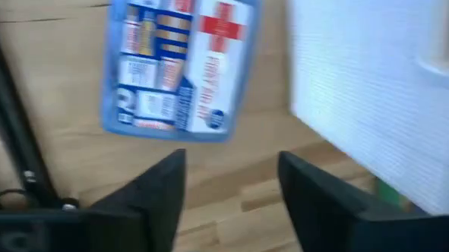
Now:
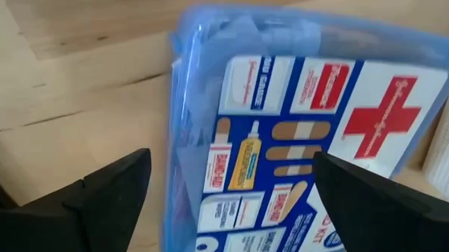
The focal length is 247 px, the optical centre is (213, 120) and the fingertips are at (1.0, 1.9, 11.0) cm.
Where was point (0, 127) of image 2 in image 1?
[15, 19]
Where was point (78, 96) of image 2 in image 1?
[63, 8]
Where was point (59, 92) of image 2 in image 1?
[54, 5]
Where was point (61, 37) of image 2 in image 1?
out of view
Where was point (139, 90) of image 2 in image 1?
[96, 12]
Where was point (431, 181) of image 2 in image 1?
[296, 109]
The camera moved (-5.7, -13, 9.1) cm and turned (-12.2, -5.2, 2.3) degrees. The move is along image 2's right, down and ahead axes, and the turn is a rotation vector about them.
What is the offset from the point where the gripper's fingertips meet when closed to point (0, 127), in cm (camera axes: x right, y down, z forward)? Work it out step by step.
Same point in image 1: (15, 19)
Lens distortion: small
With the camera's turn undone = (15, 19) rotated by (12.2, 5.2, -2.3) degrees = (25, -31)
Shift in y = -31 − 127 = -158 px
Pixels from centre = -31 − 120 = -151 px
Depth = (focal length × move down − pixels from centre × move ahead) ÷ shift = (247 × (-13) − (-151) × 9.1) ÷ (-158) = (-3211 − (-1374.1)) ÷ (-158) = -1836.9 ÷ (-158) = 11.6 cm
Right of the camera ≈ -10.2 cm
Down from the camera ≈ 0.3 cm
From the fingertips = (right, down, depth) − fingertips = (-10.2, 0.3, 11.6) − (1.0, 1.9, 11.0) = (-11.2, -1.6, 0.6) cm
Would closing now pinch that exact spot? no
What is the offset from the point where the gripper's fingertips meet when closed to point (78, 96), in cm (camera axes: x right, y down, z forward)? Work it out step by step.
Same point in image 1: (63, 8)
Lens distortion: small
With the camera's turn undone = (63, 8) rotated by (12.2, 5.2, -2.3) degrees = (70, -48)
Shift in y = -48 − 96 = -144 px
Pixels from centre = -48 − 120 = -168 px
Depth = (focal length × move down − pixels from centre × move ahead) ÷ shift = (247 × (-13) − (-168) × 9.1) ÷ (-144) = (-3211 − (-1528.8)) ÷ (-144) = -1682.2 ÷ (-144) = 11.7 cm
Right of the camera = (x − centre x) × depth ÷ focal length = (78 − 213) × 11.7 ÷ 247 = -6.4 cm
Down from the camera = (y − centre y) × depth ÷ focal length = (96 − 120) × 11.7 ÷ 247 = -1.1 cm
From the fingertips = (right, down, depth) − fingertips = (-6.4, -1.1, 11.7) − (1.0, 1.9, 11.0) = (-7.4, -3.0, 0.7) cm
Would closing now pinch that exact spot? no
